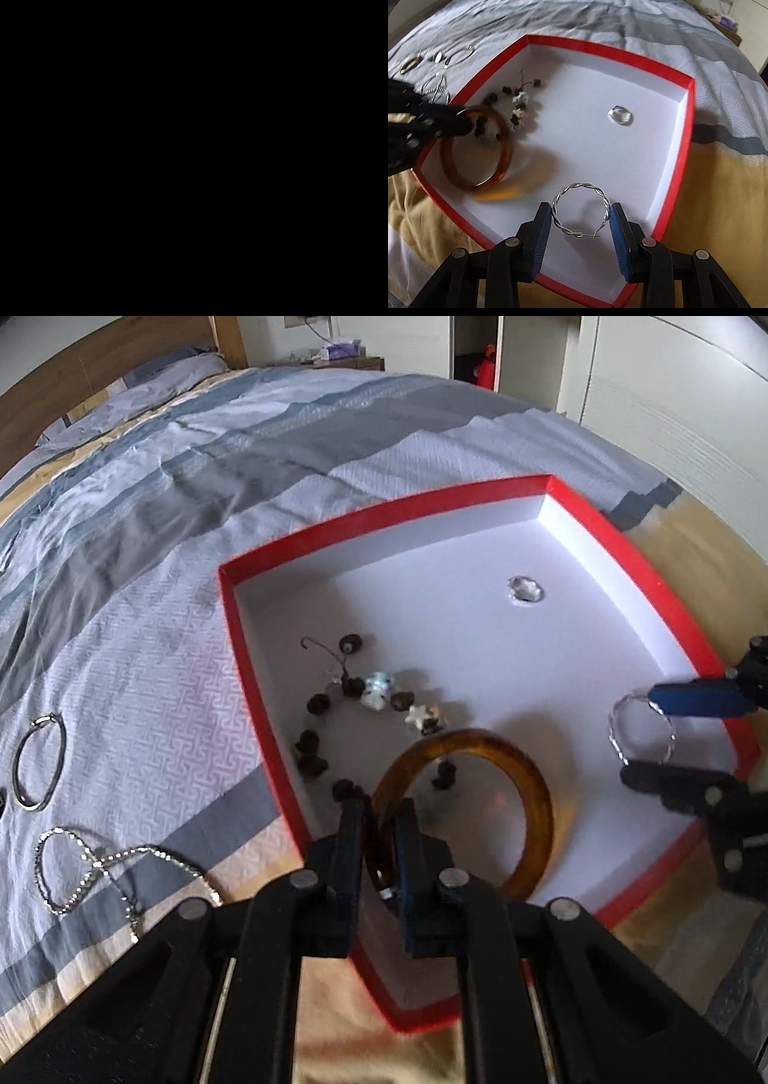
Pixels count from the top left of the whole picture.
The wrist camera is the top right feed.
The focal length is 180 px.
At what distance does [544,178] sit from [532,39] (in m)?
0.174

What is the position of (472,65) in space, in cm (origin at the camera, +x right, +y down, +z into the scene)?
(-16.7, -14.1, 23.0)

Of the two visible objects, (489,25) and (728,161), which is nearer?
(728,161)

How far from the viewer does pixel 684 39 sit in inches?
10.78

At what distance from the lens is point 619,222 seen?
0.093 metres

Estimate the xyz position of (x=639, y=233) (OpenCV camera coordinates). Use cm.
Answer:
(3.1, 4.1, 8.4)

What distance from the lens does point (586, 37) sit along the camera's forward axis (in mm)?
246

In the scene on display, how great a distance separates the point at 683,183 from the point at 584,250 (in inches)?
3.70

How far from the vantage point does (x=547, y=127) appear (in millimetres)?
165

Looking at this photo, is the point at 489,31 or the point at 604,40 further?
the point at 489,31

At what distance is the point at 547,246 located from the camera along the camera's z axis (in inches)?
4.71

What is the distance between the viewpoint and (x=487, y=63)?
0.165 m

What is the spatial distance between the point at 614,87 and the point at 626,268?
17.3cm

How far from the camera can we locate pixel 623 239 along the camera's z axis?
79mm

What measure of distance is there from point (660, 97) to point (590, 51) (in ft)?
0.301

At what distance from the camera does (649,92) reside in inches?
7.18

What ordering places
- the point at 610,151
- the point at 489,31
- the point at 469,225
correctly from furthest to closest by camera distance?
1. the point at 489,31
2. the point at 610,151
3. the point at 469,225
